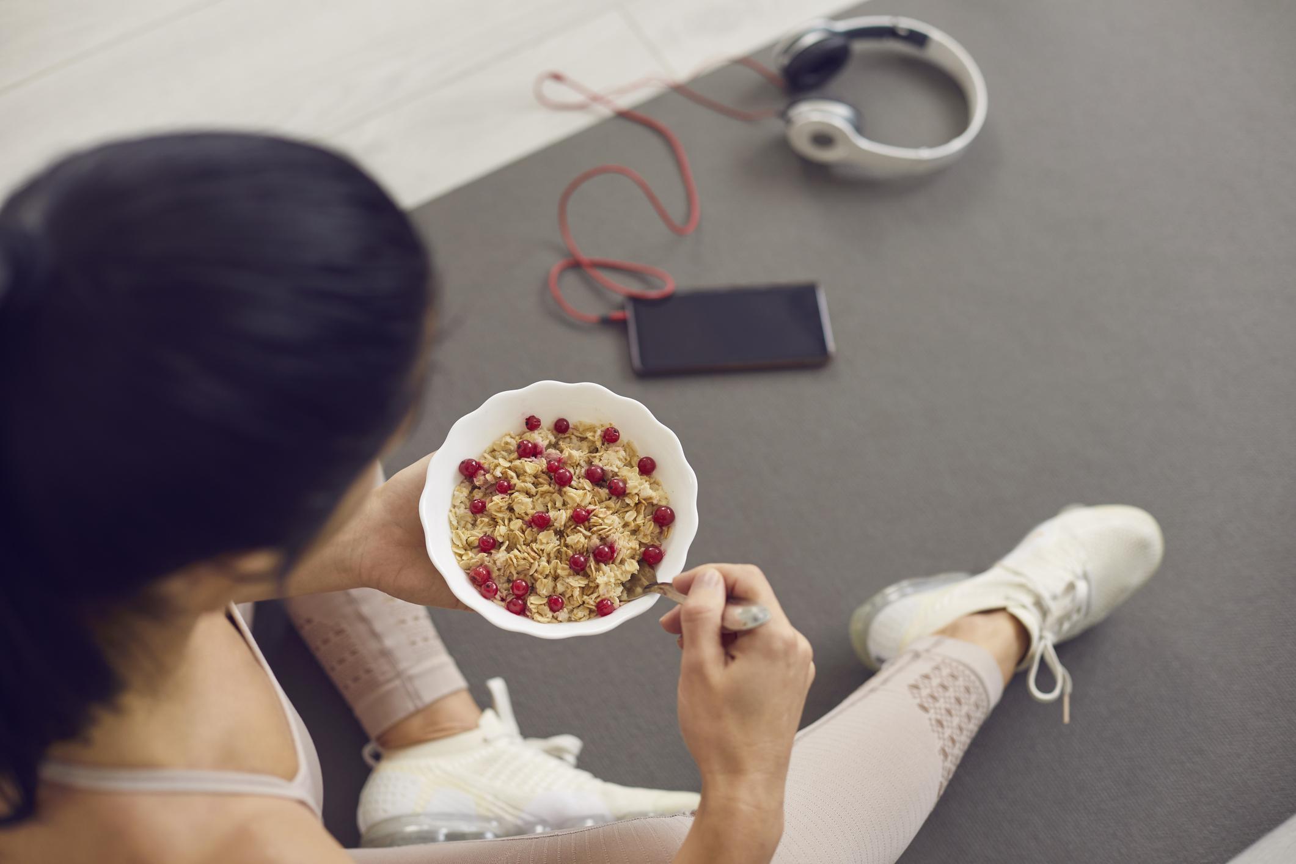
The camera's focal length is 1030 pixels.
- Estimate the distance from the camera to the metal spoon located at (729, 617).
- 50.4 centimetres
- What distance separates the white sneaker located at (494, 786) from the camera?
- 67.6 centimetres
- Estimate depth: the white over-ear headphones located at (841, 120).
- 86.4 centimetres
